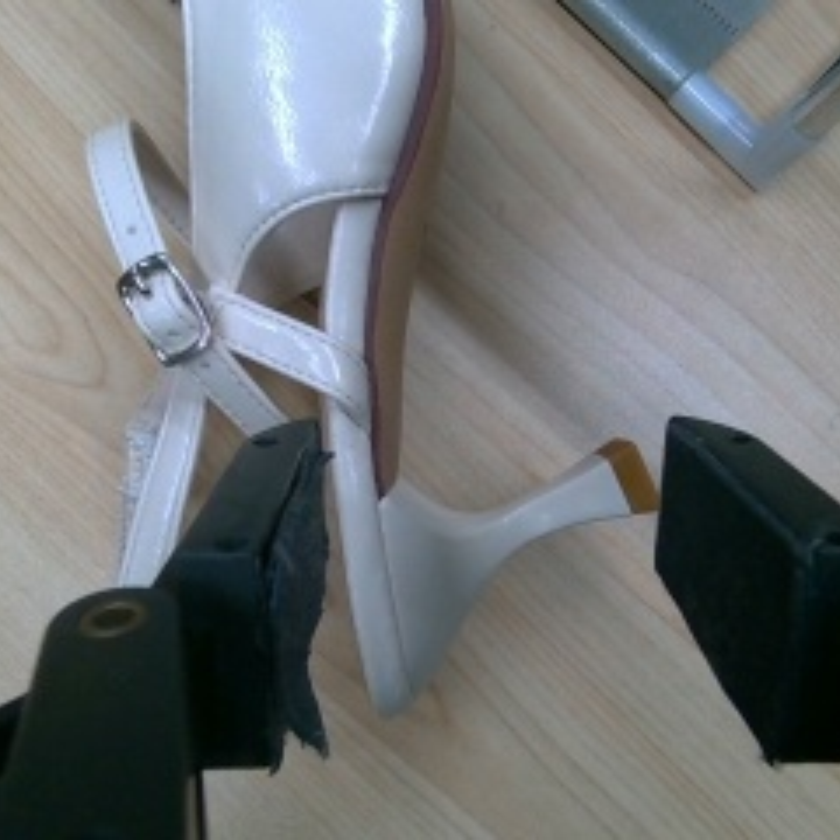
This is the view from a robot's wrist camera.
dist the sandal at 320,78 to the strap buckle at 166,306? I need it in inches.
approx 1.8 inches
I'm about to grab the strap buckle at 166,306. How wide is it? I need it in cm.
1.1 centimeters or so.
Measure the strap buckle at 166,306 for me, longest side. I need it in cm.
It measures roughly 1.9 centimeters.
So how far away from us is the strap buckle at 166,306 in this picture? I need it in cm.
12.8 centimeters.
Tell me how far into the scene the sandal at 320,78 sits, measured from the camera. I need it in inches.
Estimated at 5.1 inches.
